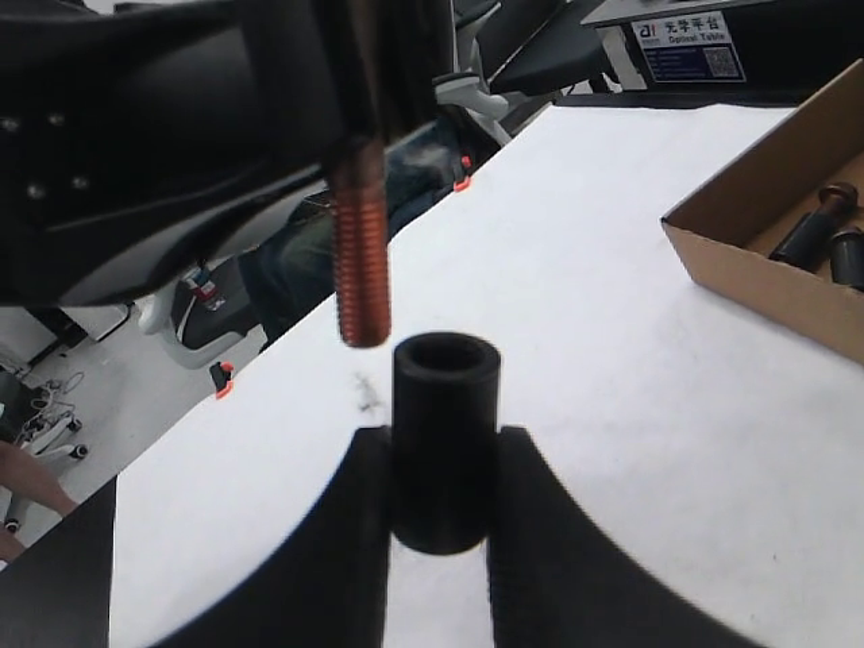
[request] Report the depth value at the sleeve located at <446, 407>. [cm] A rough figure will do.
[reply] Close to 10 cm.
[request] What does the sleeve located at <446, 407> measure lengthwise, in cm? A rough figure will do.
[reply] It's 4 cm long.
